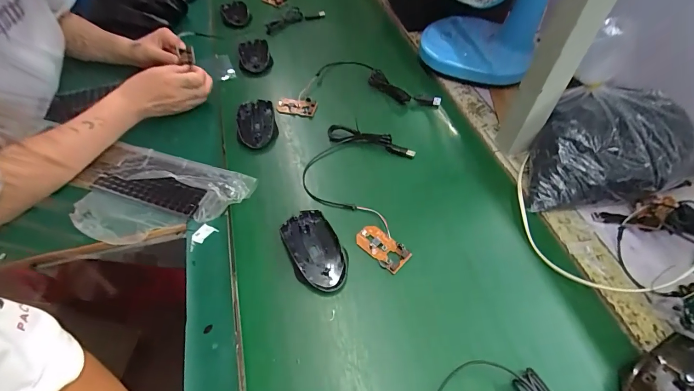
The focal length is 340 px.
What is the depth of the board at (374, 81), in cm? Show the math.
Edge pixels: (277, 109), (441, 98)
Real size ≈ 30.0 cm
Size in the image = √((441 − 277)² + (109 − 98)²) = 164 px
Distance = focal length × real size ÷ size in the image = 340 × 30.0 ÷ 164 = 62.2 cm
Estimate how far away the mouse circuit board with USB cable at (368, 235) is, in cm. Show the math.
Edge pixels: (389, 134), (389, 271)
Real size ≈ 19.2 cm
Size in the image = 271 − 134 = 137 px
Distance = focal length × real size ÷ size in the image = 340 × 19.2 ÷ 137 = 47.6 cm
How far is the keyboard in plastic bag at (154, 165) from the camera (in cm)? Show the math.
Edge pixels: (70, 217), (256, 179)
Real size ≈ 26.3 cm
Size in the image = √((256 − 70)² + (217 − 179)²) = 190 px
Distance = focal length × real size ÷ size in the image = 340 × 26.3 ÷ 190 = 47.1 cm
